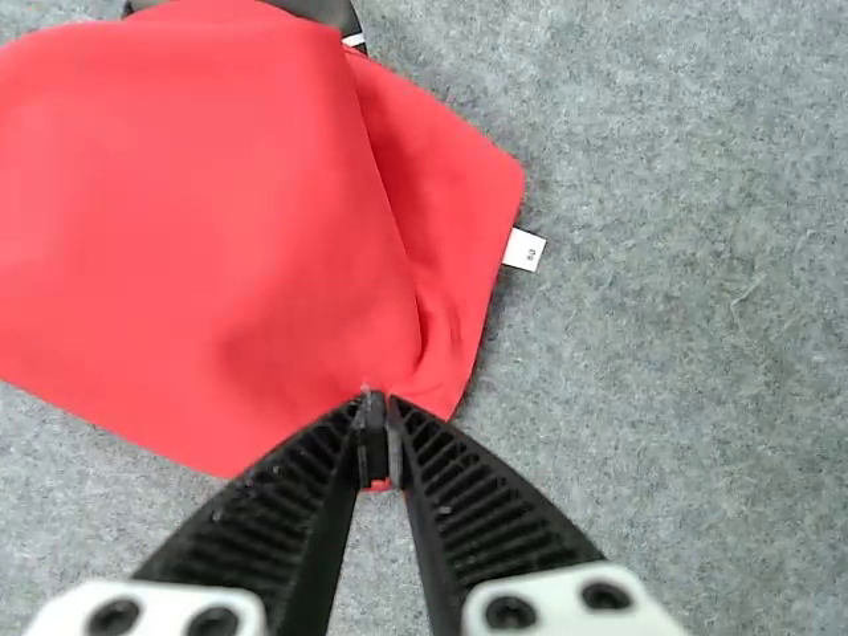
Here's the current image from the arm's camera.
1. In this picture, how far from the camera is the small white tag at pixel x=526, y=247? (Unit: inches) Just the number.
9.7
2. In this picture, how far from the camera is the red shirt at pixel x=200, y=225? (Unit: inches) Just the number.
7.3
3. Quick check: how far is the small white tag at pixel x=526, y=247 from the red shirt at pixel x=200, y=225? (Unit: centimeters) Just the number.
12.8
